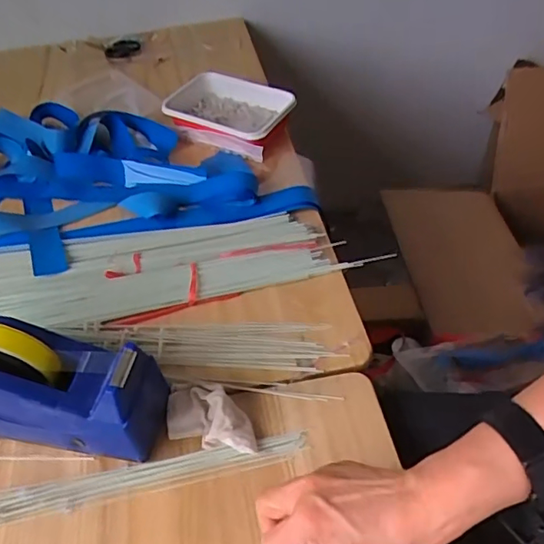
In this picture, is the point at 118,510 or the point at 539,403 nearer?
the point at 539,403

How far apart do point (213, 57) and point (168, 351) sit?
2.105 feet

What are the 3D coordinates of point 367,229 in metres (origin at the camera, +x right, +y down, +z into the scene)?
(0.247, -0.110, 1.407)

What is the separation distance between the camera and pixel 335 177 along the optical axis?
5.346 ft

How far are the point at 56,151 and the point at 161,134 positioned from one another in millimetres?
141

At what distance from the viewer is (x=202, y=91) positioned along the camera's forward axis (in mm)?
823

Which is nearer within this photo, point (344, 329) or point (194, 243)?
point (344, 329)

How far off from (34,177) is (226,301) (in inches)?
13.32

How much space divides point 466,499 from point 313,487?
0.311ft

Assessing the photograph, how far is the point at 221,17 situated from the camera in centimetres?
95.1

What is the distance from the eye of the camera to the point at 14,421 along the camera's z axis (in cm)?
44.0

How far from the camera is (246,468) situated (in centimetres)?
44.6

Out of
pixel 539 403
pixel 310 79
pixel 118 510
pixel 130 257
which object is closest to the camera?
pixel 539 403

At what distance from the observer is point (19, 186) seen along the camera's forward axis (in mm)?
714

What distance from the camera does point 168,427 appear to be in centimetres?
47.2

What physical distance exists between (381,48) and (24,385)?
0.885 m

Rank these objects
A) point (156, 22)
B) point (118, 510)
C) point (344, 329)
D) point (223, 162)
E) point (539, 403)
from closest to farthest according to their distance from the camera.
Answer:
point (539, 403) < point (118, 510) < point (344, 329) < point (223, 162) < point (156, 22)

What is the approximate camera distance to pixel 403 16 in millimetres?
884

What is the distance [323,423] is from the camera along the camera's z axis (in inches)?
18.63

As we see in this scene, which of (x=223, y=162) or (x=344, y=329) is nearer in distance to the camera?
(x=344, y=329)

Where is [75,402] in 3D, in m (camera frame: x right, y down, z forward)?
(-0.152, 0.101, 0.418)

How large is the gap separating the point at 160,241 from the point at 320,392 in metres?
0.252

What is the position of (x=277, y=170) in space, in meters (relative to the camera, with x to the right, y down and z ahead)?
(0.008, -0.134, 0.719)
